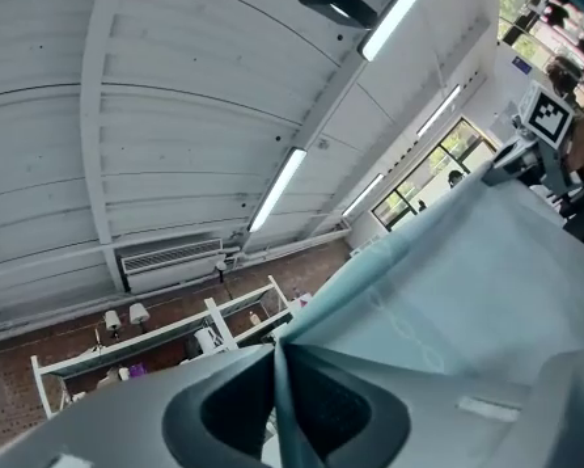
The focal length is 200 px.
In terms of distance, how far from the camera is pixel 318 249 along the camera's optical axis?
4964mm

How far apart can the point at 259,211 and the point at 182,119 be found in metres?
1.23

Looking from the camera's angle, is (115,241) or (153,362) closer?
(115,241)

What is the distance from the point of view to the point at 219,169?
6.239 feet

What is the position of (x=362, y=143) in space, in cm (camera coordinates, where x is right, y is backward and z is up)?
(112.8, -299.3, 146.5)

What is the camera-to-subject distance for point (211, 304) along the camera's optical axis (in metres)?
2.08

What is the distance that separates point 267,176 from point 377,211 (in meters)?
3.97

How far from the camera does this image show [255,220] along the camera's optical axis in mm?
2333

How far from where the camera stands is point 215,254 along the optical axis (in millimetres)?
2581

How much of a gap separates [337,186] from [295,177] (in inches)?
51.03

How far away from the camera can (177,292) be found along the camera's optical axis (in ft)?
8.31

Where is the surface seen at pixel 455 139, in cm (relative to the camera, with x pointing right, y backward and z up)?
(389.9, -380.7, 231.7)

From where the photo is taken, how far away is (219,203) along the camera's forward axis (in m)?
2.30

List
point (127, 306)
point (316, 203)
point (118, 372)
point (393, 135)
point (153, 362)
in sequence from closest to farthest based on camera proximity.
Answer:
1. point (118, 372)
2. point (153, 362)
3. point (127, 306)
4. point (393, 135)
5. point (316, 203)

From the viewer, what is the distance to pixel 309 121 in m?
1.95

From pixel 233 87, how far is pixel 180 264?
6.628 ft

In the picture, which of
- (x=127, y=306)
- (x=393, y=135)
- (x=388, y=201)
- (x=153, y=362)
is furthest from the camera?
(x=388, y=201)

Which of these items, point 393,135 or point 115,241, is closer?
point 115,241

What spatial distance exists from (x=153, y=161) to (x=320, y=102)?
1.65 m

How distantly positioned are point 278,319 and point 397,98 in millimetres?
3663

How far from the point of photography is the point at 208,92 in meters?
1.24

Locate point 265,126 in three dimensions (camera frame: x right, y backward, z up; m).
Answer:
(-0.252, -1.802, 1.048)

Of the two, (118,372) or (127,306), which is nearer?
(118,372)
